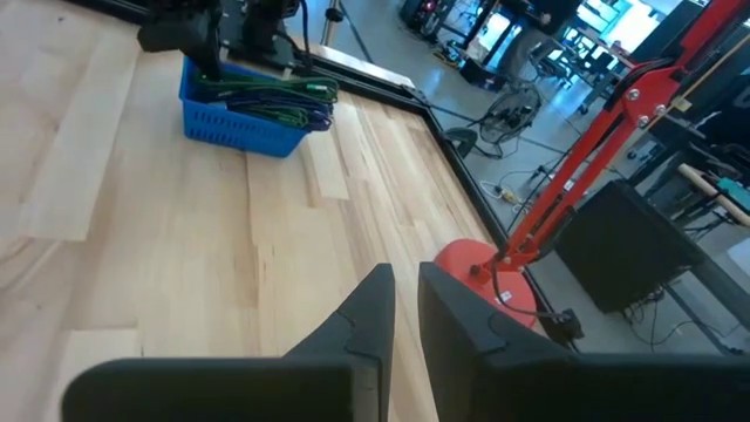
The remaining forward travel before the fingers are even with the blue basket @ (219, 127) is 345 mm.
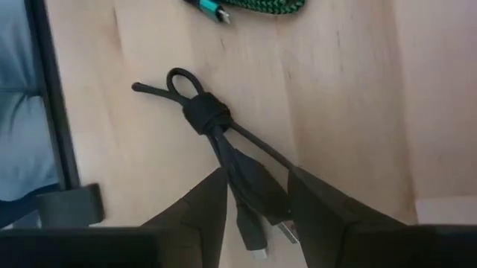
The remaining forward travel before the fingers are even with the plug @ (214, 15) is 35 mm.
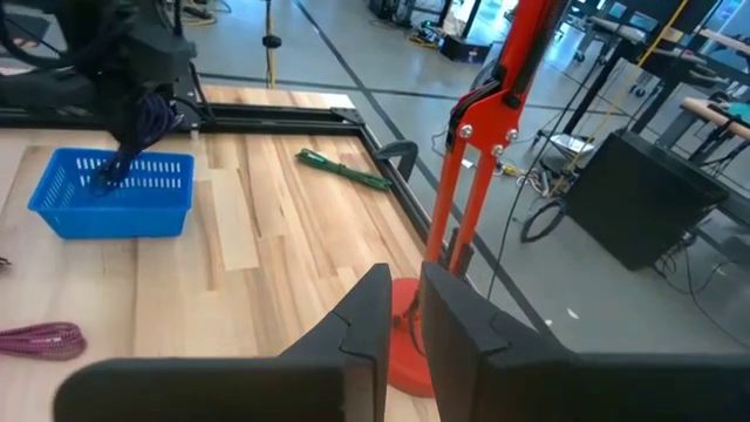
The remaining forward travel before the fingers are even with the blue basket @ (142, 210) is 294 mm.
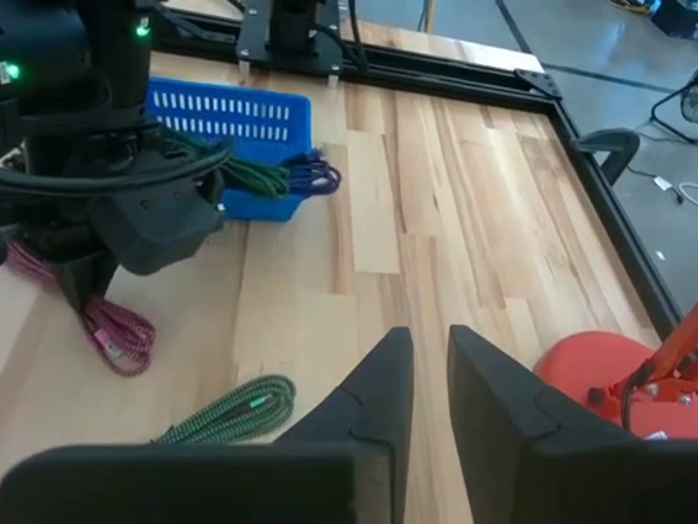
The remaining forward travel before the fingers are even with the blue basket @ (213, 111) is 367 mm.
